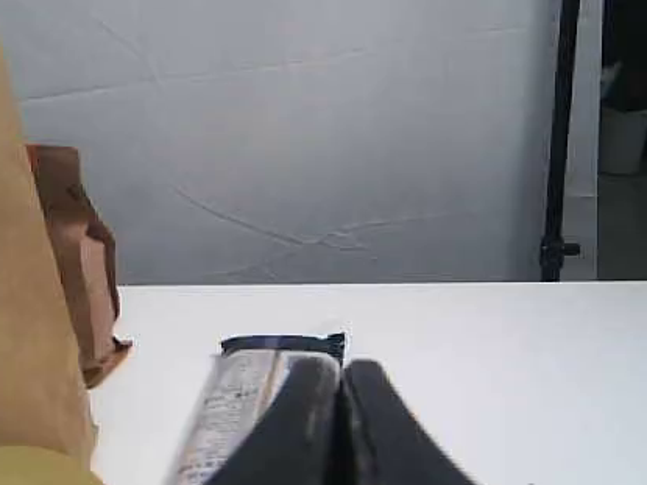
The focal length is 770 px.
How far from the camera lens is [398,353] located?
59.9cm

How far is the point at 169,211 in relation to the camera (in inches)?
38.97

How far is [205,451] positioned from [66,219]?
200 mm

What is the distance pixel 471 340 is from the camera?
2.011ft

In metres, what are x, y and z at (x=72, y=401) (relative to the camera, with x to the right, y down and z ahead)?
(-0.149, 0.094, 0.460)

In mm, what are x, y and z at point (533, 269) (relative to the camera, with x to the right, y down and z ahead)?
(270, 34, 986)

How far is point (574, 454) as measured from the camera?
1.563 ft

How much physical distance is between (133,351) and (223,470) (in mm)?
561

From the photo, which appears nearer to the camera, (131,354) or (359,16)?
(131,354)

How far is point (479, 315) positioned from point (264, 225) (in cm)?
40.2

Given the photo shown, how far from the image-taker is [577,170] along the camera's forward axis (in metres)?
0.919

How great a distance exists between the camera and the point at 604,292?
0.689 meters

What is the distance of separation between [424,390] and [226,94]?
513 millimetres

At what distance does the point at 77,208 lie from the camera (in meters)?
0.552

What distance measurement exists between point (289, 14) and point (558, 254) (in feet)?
1.391

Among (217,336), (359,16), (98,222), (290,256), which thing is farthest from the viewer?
(290,256)

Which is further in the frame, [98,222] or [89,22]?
[89,22]

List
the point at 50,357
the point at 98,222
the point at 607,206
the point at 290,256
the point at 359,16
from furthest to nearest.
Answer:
the point at 607,206, the point at 290,256, the point at 359,16, the point at 98,222, the point at 50,357

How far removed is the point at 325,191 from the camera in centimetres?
96.5

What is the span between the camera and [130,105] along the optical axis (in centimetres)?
94.5

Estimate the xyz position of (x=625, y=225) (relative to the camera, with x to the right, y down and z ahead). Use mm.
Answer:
(1159, -66, 2957)

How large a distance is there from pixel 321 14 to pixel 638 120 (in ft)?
9.516

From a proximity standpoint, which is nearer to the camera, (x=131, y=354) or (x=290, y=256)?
(x=131, y=354)
